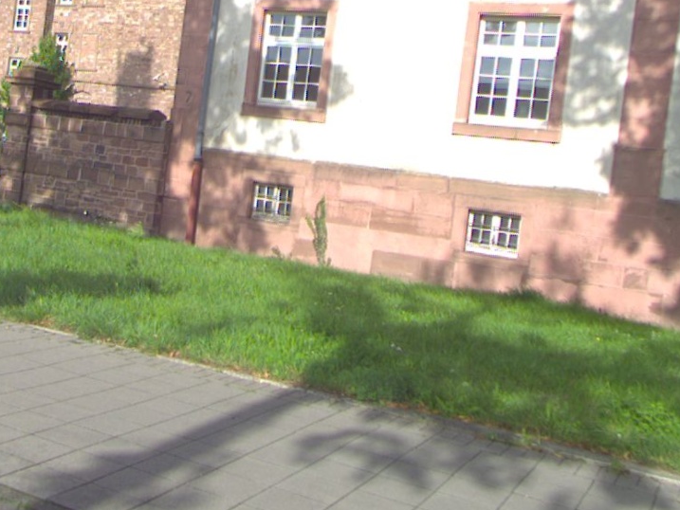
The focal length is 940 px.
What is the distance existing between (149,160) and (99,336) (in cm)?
1019

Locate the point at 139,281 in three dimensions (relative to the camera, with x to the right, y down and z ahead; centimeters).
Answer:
(-200, 25, 919)

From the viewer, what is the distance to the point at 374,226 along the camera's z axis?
1542 centimetres

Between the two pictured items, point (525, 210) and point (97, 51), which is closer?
point (525, 210)

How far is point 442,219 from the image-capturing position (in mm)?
14981

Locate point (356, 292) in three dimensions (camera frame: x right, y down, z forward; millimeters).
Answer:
(149, 383, 10319)

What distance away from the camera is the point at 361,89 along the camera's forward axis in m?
15.5

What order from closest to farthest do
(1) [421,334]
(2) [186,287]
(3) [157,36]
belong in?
(1) [421,334]
(2) [186,287]
(3) [157,36]

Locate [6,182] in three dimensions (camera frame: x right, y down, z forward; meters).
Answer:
(-6.70, -1.38, 18.00)

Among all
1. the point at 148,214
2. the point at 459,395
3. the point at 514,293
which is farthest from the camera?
the point at 148,214

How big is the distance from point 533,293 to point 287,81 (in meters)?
8.54

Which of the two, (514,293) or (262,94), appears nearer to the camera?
(514,293)

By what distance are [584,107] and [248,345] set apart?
28.9 feet

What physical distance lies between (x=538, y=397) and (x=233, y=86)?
1087 cm

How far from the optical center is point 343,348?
7186mm

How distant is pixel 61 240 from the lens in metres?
11.8

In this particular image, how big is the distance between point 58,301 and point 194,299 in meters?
1.68

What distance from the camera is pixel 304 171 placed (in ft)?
52.0

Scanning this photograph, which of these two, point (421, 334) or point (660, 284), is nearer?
point (421, 334)

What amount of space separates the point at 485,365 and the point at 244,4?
1052cm

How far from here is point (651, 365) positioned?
8025 millimetres

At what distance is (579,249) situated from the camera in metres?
14.3

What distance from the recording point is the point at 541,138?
568 inches
